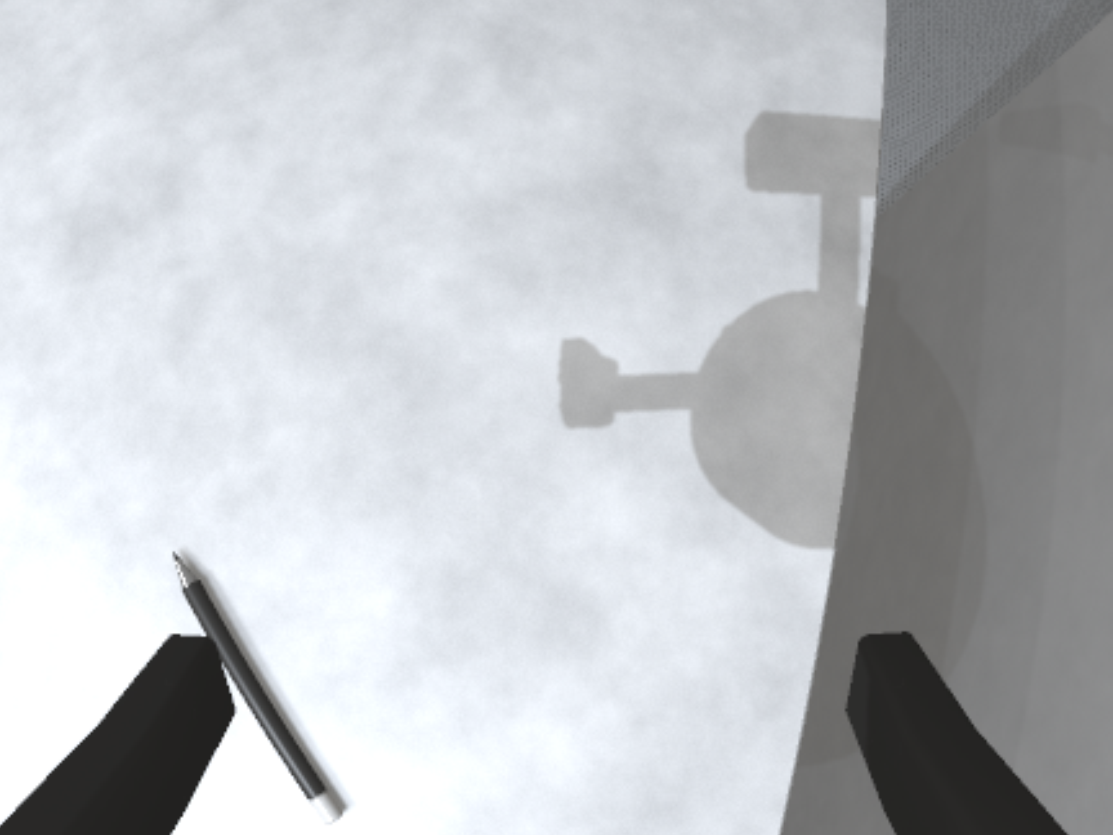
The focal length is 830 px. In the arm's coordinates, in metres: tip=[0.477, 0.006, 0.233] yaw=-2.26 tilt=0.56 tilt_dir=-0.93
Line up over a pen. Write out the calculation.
Pen: at (256, 697)
Where the gripper would land: (492, 609)
Error right in the image ≈ -0.105 m
Error up in the image ≈ -0.039 m
Image right, in the arm's axes = (cos(yaw), sin(yaw)) = (cos(-2.26), sin(-2.26)) = (-0.636, -0.772)
Image up, in the arm's axes = (-sin(yaw), cos(yaw)) = (0.772, -0.636)
Move = error right * image right + error up * image up = -0.105 * (-0.636, -0.772) + (-0.039) * (0.772, -0.636) = (0.037, 0.106) m
New position = tip + move = (0.477, 0.006) + (0.037, 0.106) = (0.514, 0.112) m
Distance to move = sqrt(0.037^2 + 0.106^2) = 0.112 m
Already lined up (within 0.02 m)? 0.112 >= 0.02, so no
